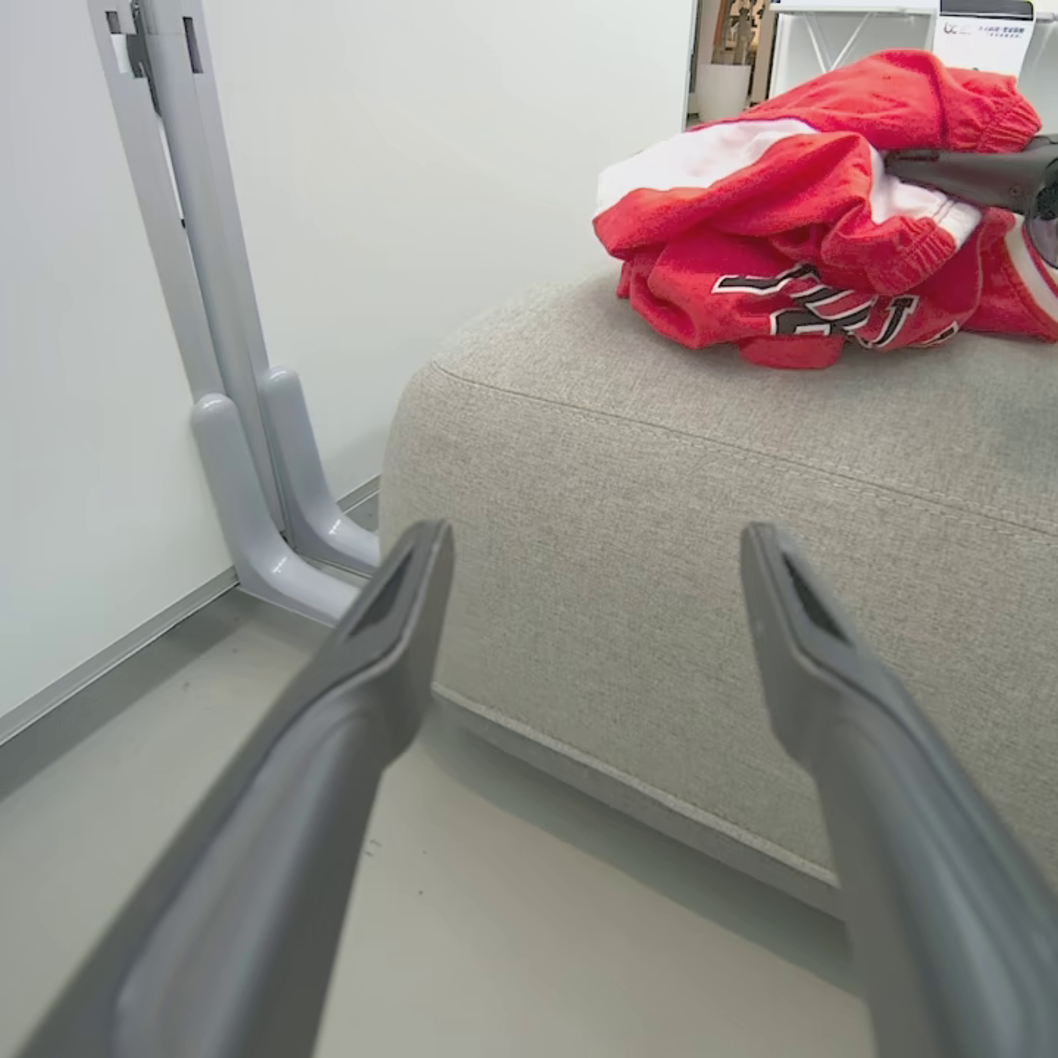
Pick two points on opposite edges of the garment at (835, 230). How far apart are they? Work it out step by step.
True size ~ 12.4 cm
Edge pixels: (788, 92), (875, 347)
Size in pixels = sqrt((875 - 788)**2 + (347 - 92)**2) = 269 px
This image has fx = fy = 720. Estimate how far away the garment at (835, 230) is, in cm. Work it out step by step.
Distance from the camera = focal length * true size / size in pixels = 720 * 12.4 / 269 = 33.2 cm
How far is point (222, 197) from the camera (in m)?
0.521
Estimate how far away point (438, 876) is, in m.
0.469
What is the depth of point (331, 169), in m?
0.598
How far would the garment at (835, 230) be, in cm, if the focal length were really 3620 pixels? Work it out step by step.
Distance from the camera = focal length * true size / size in pixels = 3620 * 12.4 / 269 = 166.9 cm
